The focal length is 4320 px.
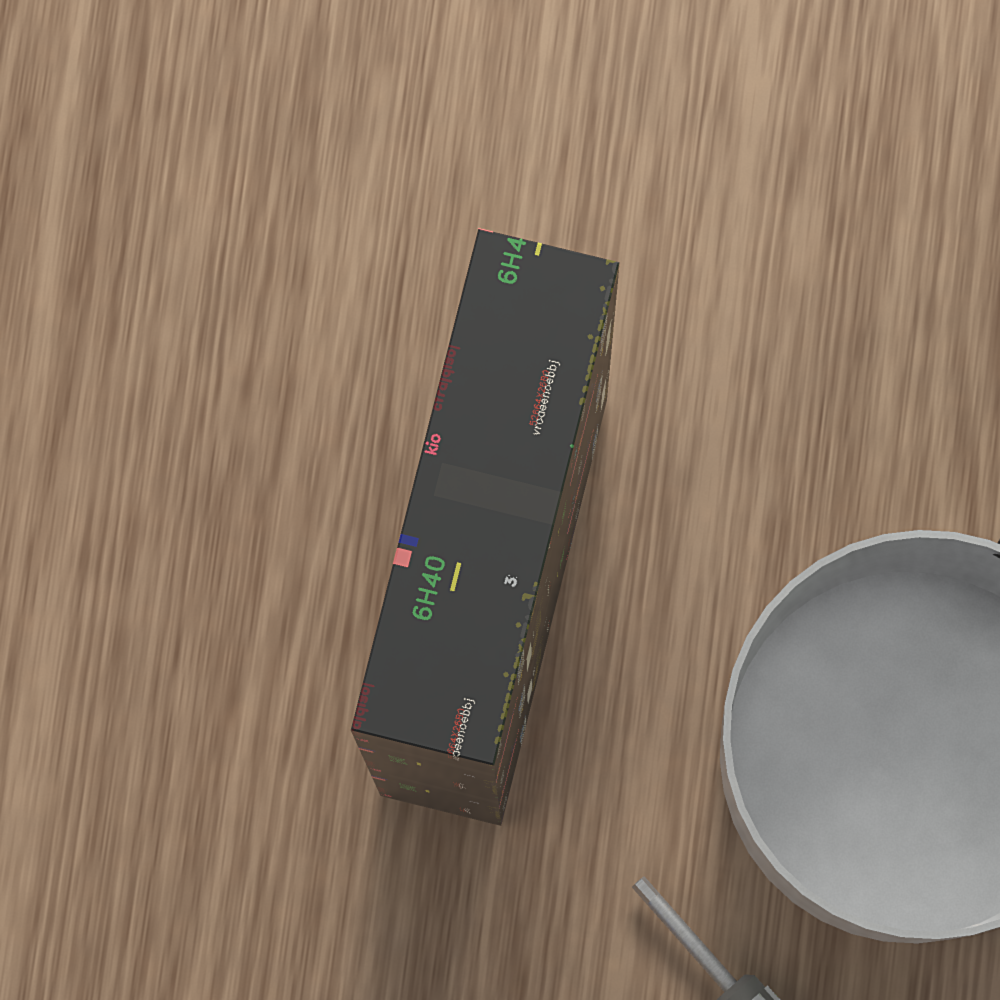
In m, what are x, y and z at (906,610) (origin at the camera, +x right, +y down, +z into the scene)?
(0.178, 0.048, 1.888)

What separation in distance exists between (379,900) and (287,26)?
0.39 metres

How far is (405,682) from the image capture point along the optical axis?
158.4 cm

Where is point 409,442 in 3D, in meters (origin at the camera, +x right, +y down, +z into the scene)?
(-0.040, -0.025, 1.905)

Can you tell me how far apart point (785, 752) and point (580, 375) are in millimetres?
334

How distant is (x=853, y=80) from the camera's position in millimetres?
1928

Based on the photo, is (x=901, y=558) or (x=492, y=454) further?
(x=901, y=558)

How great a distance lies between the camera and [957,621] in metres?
1.89

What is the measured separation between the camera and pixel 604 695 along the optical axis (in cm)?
188.8

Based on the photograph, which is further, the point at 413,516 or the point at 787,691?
the point at 787,691

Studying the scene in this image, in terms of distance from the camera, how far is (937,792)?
1.88 m

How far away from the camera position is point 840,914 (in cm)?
177.9

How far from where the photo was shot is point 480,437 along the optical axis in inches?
62.89

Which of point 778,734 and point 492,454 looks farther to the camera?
point 778,734

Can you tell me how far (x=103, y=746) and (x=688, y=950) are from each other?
0.27 metres

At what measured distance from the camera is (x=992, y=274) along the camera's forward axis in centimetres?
191.4

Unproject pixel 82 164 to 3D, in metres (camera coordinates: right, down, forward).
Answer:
(-0.186, -0.150, 1.925)

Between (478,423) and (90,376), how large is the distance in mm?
359

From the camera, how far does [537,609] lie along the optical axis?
1641 mm

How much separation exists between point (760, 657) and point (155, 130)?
0.36m

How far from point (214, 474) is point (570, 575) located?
16.3 centimetres
